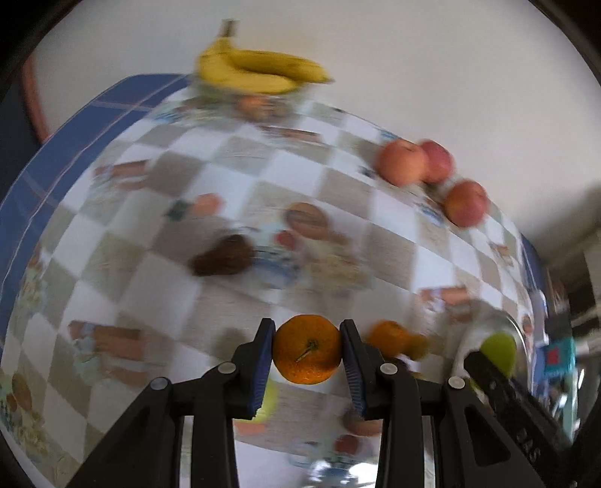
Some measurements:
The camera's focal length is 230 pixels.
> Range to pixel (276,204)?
23.1 centimeters.
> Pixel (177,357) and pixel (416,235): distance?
28.5 centimeters.
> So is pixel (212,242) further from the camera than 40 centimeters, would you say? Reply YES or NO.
NO.
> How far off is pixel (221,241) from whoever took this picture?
17.7 centimeters.
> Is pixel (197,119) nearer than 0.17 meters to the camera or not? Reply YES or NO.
NO.
